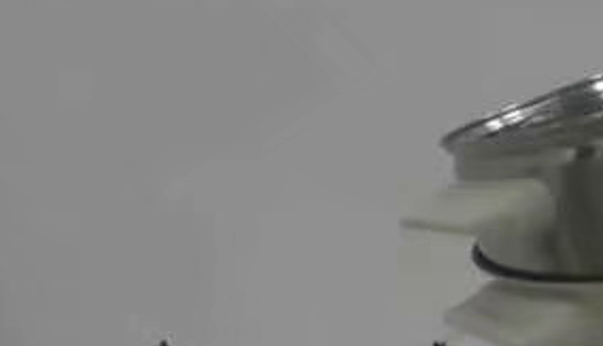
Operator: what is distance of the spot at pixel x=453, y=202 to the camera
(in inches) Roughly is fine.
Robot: Around 14 inches.
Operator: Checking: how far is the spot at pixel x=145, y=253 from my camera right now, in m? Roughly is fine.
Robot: Around 0.63 meters.
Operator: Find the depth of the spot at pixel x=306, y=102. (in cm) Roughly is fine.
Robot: Around 63 centimeters.
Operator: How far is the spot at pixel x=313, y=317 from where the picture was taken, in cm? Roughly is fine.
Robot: Around 66 centimeters.
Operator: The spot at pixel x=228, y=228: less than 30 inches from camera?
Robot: Yes.
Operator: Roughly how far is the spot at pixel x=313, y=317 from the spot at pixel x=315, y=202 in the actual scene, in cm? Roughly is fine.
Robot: Around 11 centimeters.
